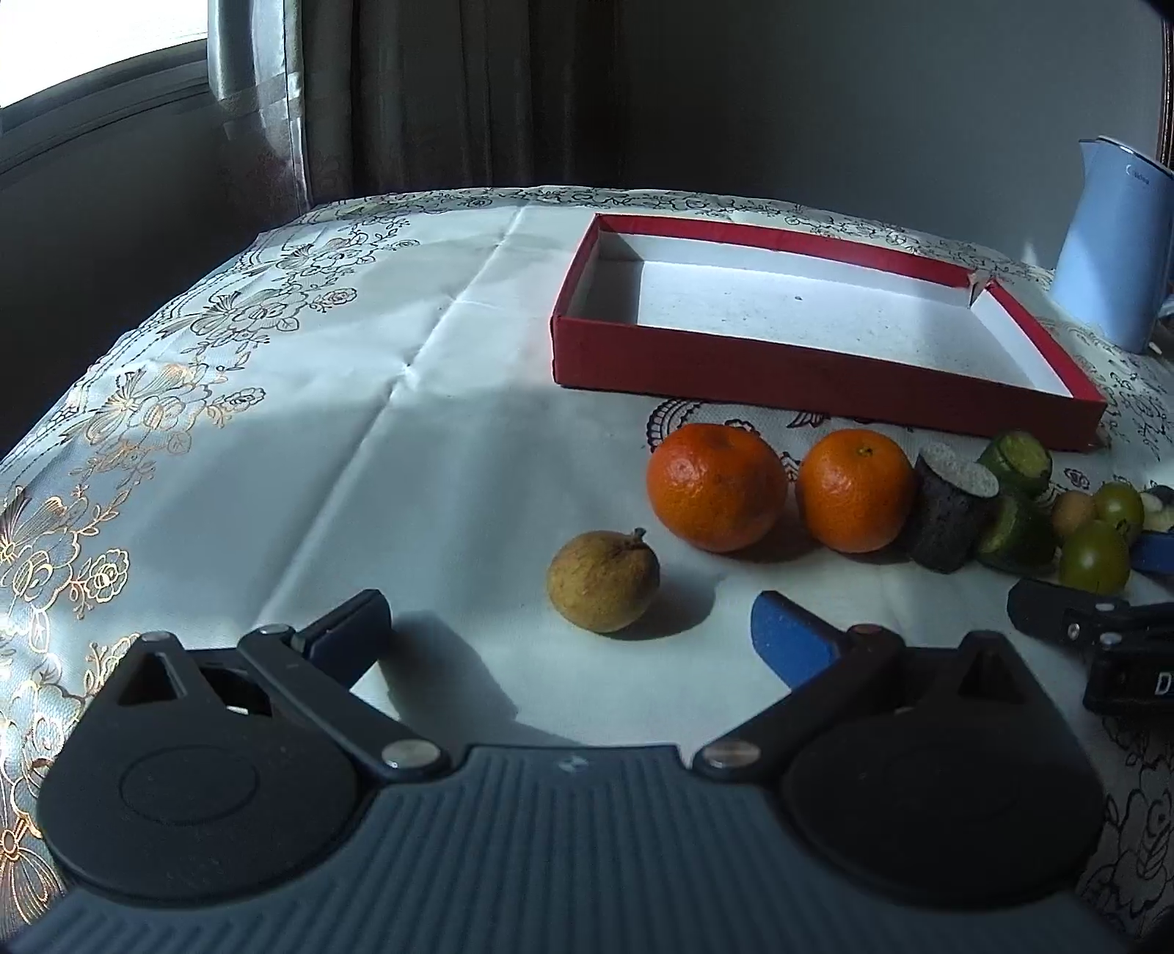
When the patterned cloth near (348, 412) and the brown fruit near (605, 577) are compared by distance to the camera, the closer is the brown fruit.
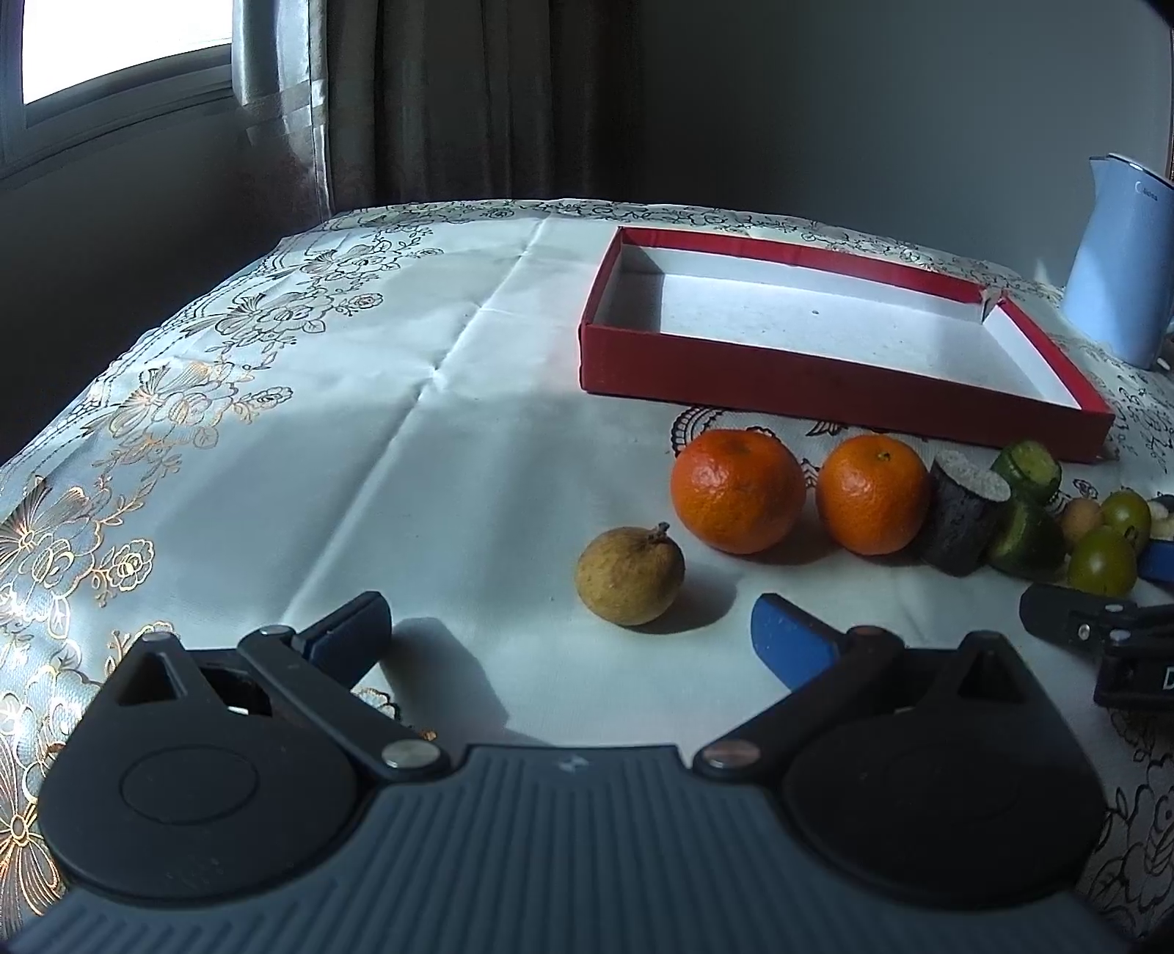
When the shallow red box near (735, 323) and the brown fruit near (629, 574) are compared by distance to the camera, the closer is the brown fruit.
